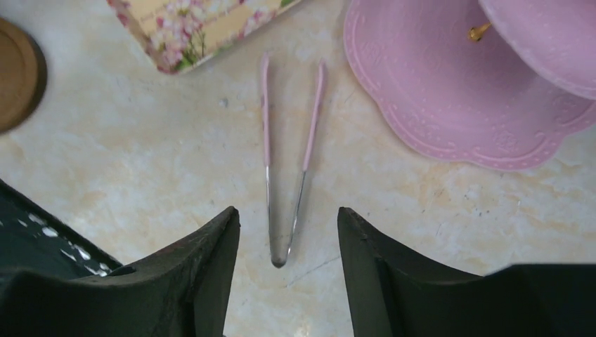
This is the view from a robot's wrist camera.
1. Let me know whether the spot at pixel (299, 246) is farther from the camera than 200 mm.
yes
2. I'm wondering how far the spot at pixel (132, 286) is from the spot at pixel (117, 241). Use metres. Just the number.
0.244
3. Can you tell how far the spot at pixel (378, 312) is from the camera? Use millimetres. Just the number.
79
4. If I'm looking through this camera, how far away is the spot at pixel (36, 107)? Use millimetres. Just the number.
263
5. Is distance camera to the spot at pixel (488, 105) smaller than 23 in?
yes
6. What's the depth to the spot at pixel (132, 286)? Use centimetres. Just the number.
5.2
